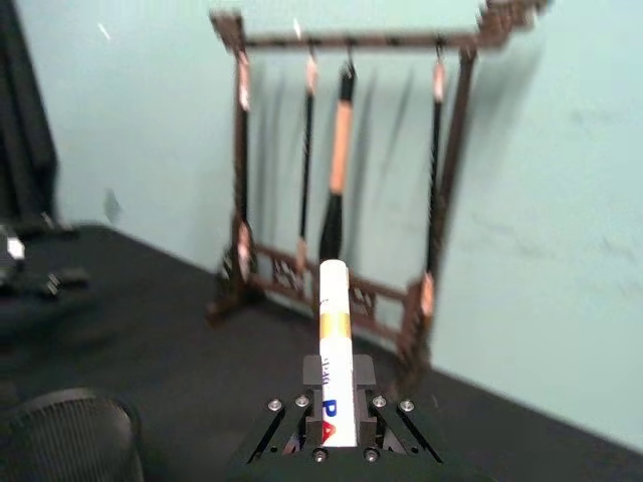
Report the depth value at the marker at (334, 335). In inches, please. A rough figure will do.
6 inches
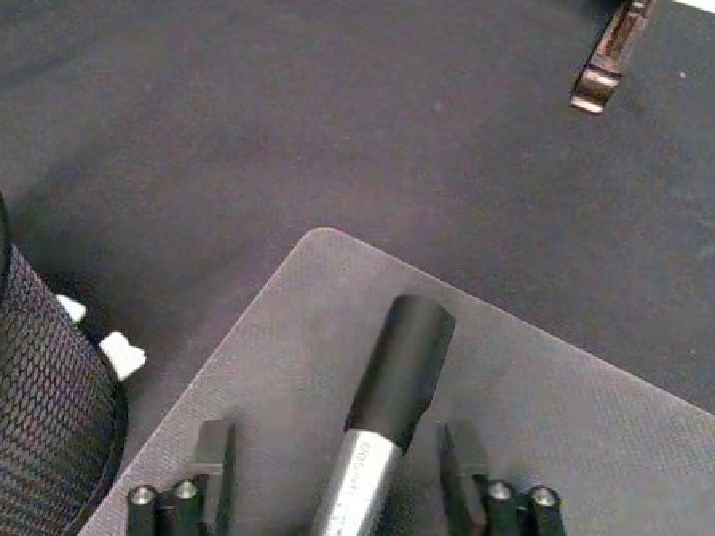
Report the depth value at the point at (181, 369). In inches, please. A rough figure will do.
8 inches
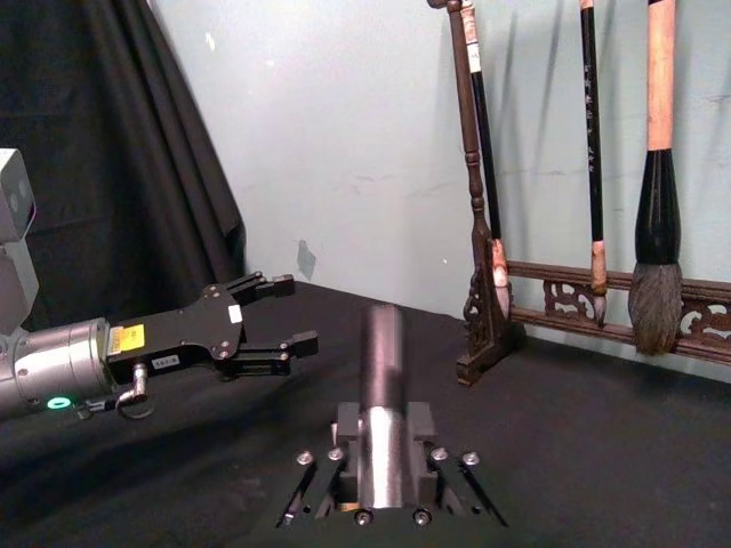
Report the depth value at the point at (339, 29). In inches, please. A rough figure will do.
22 inches
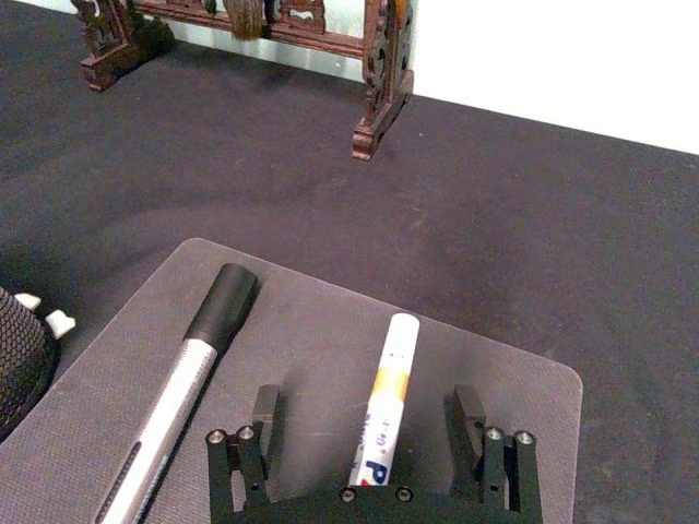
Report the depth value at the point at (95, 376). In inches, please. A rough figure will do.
8 inches
